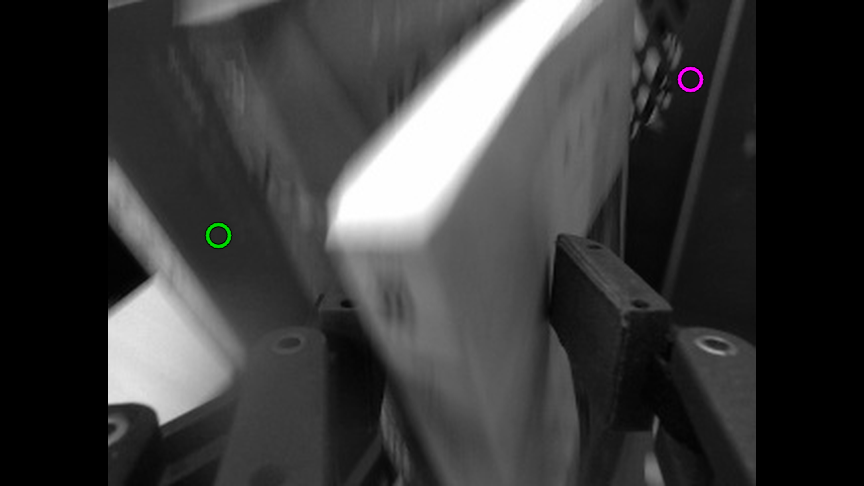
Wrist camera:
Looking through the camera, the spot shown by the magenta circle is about 20.2 centimetres away.
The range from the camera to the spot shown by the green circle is 14.1 centimetres.
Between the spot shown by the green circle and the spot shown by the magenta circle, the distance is 21.1 centimetres.
